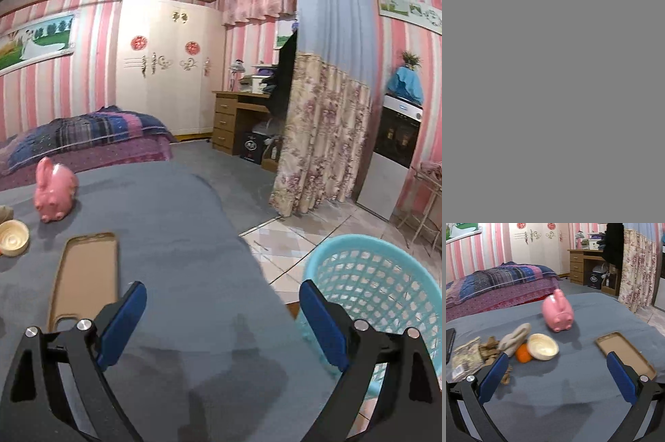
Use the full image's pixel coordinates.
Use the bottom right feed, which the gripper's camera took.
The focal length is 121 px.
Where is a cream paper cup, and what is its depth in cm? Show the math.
Location: (543, 345)
Opposite edges: (528, 337), (554, 356)
Apparent span = sqrt((554 - 528)^2 + (356 - 337)^2) = 32 px
True span: about 6.1 cm
Distance = focal length * true span / apparent span = 121 * 6.1 / 32 = 23.1 cm
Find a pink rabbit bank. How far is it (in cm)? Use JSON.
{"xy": [558, 314], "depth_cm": 26.9}
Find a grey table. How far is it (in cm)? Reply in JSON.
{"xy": [557, 383], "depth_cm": 18.1}
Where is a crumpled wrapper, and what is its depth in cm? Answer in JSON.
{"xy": [467, 357], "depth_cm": 18.8}
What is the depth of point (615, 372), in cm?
8.5
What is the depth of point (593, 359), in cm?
21.8
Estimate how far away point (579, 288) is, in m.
2.21
